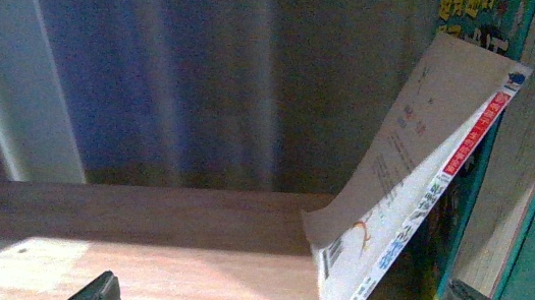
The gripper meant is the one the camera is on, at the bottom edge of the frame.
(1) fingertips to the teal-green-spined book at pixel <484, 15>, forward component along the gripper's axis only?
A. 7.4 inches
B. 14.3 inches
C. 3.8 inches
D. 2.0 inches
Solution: A
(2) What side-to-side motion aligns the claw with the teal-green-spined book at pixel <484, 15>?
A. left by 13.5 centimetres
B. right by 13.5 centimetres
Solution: B
